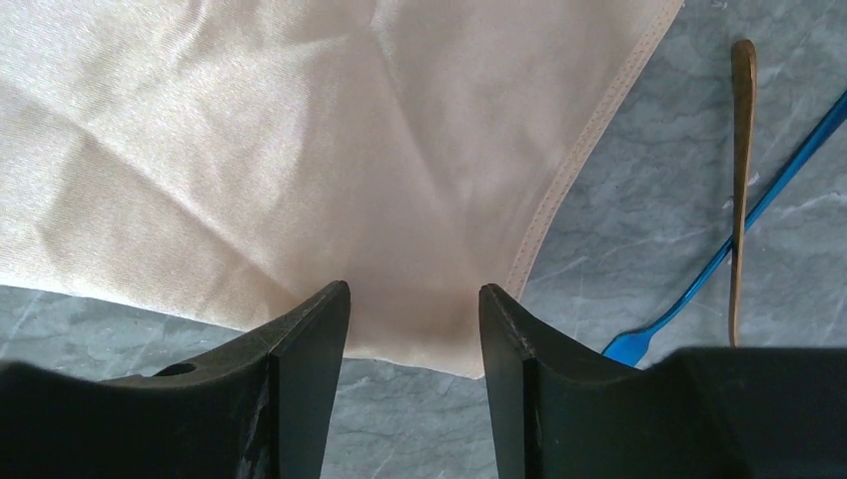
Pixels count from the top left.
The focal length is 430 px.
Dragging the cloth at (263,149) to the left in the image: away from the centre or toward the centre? away from the centre
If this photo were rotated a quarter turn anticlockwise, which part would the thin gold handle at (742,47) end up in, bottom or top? top
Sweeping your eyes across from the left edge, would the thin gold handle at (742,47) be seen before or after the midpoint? after
